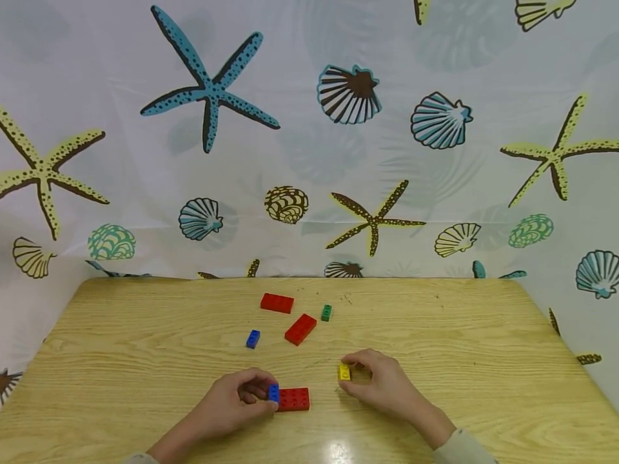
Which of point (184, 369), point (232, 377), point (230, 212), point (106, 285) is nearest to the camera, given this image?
point (232, 377)

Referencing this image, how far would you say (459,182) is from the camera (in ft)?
2.053

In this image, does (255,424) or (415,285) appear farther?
(415,285)

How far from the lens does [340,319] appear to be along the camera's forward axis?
0.697 meters

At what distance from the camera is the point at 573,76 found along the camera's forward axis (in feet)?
1.674

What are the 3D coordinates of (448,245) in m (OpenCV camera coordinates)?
(0.298, 0.033, 0.741)

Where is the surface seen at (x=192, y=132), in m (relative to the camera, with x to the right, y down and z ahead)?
(-0.187, -0.176, 0.542)

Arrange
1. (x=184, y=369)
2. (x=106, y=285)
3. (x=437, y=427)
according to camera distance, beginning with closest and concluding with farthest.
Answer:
(x=437, y=427)
(x=184, y=369)
(x=106, y=285)

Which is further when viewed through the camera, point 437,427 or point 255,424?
point 255,424

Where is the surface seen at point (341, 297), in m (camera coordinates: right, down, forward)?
(0.070, 0.159, 0.747)

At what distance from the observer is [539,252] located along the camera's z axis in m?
0.735

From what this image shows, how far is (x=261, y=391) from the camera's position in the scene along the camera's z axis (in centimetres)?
55.7

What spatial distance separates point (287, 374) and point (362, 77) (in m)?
0.543

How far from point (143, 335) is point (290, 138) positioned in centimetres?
48.2

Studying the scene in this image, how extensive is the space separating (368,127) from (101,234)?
507 mm

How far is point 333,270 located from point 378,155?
32.5 cm

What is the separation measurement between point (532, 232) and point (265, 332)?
0.597 meters

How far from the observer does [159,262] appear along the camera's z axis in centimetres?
73.0

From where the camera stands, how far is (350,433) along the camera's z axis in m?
0.527

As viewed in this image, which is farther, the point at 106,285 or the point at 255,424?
the point at 106,285

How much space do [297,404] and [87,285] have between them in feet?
1.747

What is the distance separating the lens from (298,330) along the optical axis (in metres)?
0.653

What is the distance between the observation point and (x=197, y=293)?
29.08 inches
